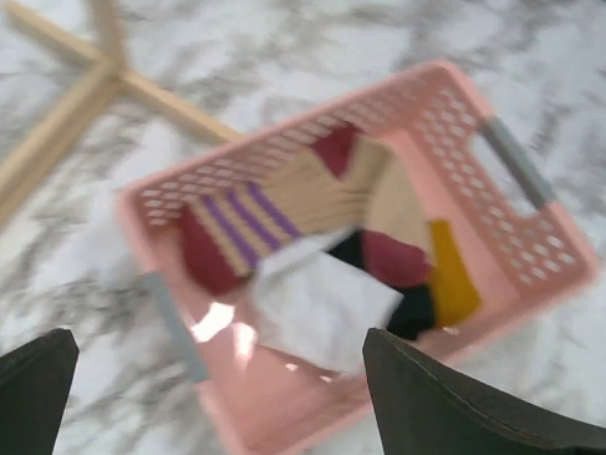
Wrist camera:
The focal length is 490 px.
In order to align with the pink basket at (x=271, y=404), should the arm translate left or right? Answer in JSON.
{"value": "right"}
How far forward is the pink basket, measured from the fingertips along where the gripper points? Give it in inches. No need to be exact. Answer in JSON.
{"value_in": 3}
